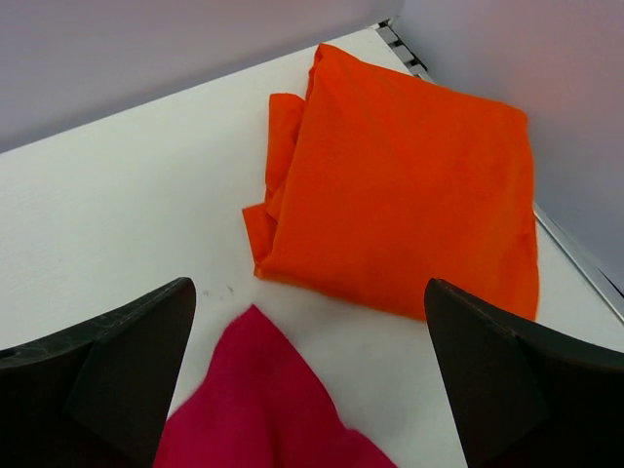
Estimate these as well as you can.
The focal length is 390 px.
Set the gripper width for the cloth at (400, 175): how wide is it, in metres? Somewhere near 0.219 metres.
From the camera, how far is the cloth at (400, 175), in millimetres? It's 294 millimetres away.
